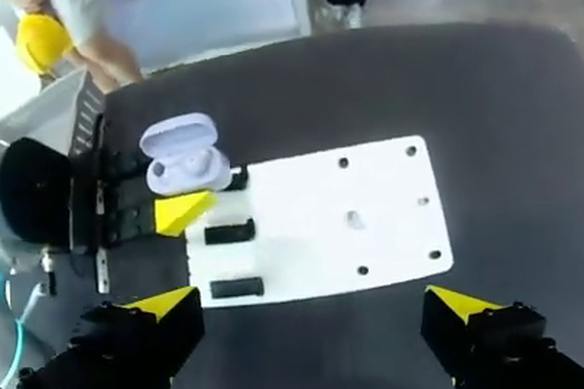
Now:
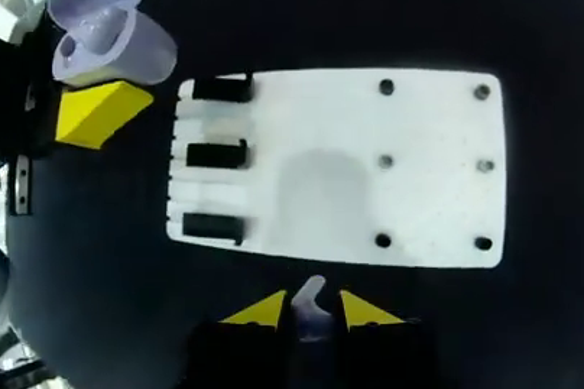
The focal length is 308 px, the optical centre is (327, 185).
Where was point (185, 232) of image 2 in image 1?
[214, 296]
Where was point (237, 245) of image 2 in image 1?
[260, 298]
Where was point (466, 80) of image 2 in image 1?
[399, 144]
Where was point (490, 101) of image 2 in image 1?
[419, 155]
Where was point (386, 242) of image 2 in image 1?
[365, 271]
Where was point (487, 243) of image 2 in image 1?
[437, 254]
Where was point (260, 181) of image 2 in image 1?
[265, 247]
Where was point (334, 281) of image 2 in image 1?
[334, 309]
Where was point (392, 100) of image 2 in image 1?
[349, 171]
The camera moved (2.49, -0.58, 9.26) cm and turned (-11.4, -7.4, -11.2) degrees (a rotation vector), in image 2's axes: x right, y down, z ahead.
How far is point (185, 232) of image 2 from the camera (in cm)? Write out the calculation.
Match in image 1: (214, 296)
Lens distortion: too large to triangulate
Depth ≈ 23.6 cm
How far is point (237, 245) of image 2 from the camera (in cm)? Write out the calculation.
Match in image 1: (260, 298)
Lens distortion: too large to triangulate
Depth ≈ 24.1 cm
